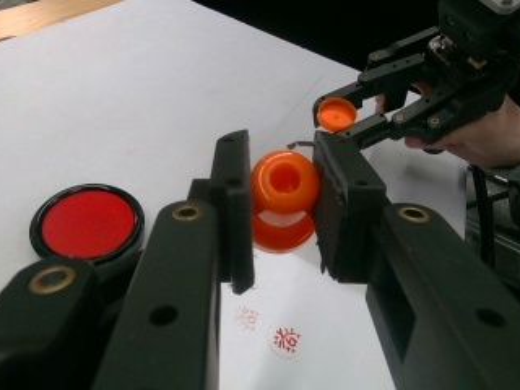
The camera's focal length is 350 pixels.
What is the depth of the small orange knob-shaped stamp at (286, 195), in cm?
10.5
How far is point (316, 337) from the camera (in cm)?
22.0
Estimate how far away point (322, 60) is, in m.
0.496
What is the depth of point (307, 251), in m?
0.264
